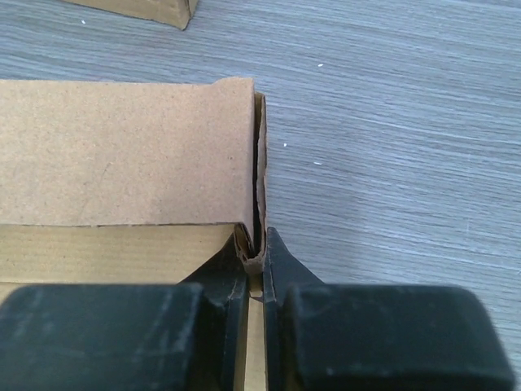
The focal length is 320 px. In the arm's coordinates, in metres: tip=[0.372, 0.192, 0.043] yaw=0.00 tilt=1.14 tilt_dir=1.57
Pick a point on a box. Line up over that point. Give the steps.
Box: pixel (177, 18)
Going straight down, the gripper lands at: (255, 233)
Gap right in the picture: about -0.049 m
Gap up in the picture: about 0.134 m
Picture right, in the arm's axes = (cos(yaw), sin(yaw)) = (cos(0.00), sin(0.00)) = (1.000, 0.000)
Picture up, in the arm's axes = (-sin(yaw), cos(yaw)) = (0.000, 1.000)
Move = gap right * picture right + gap up * picture up = -0.049 * (1.000, 0.000) + 0.134 * (0.000, 1.000) = (-0.049, 0.134) m
New position = tip + move = (0.372, 0.192) + (-0.049, 0.134) = (0.323, 0.326) m
Distance to move = sqrt((-0.049)^2 + 0.134^2) = 0.143 m
Lined up already (within 0.02 m)? 0.143 >= 0.02, so no
